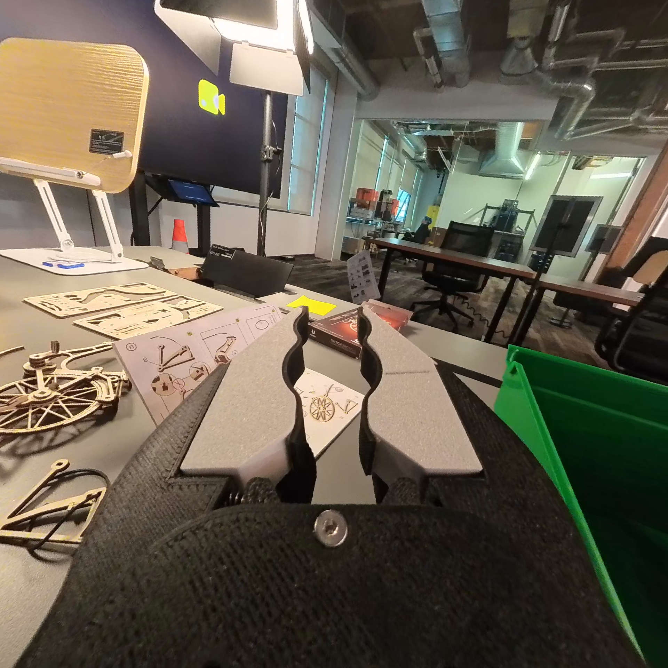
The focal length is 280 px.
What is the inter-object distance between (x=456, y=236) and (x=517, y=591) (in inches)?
129.91

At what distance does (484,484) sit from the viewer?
0.06 meters

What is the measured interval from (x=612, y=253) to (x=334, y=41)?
436.2 cm

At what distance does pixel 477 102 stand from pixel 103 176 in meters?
5.12

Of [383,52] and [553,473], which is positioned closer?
[553,473]

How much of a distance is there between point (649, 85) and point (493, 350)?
543.4cm

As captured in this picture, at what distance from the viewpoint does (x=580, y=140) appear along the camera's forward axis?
4094 millimetres

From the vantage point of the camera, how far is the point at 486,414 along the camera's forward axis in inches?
3.02

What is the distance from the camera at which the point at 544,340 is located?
293.9 cm

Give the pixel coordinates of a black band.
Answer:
[74,471]

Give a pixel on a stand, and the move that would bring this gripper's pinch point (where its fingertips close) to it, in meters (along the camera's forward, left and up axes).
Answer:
[65, 119], offset (0.347, 0.479, 0.369)

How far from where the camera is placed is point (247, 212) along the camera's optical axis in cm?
378.8

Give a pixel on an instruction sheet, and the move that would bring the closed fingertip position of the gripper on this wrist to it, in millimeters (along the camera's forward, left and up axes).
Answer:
(202, 358), offset (91, 114, -35)

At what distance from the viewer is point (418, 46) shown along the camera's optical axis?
342.9 centimetres

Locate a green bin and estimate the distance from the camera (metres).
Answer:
(596, 452), 0.204 metres

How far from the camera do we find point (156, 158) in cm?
143.7

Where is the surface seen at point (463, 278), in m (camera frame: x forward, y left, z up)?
(2.795, -1.293, 0.557)

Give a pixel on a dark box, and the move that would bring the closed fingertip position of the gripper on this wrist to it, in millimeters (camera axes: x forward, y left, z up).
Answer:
(343, 332), offset (252, -14, -12)

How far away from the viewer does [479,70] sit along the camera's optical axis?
379.3cm

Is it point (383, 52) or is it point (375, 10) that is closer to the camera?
point (375, 10)

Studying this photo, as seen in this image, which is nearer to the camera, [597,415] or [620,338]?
[597,415]

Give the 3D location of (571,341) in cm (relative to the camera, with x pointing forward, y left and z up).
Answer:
(309.6, -262.3, -7.9)
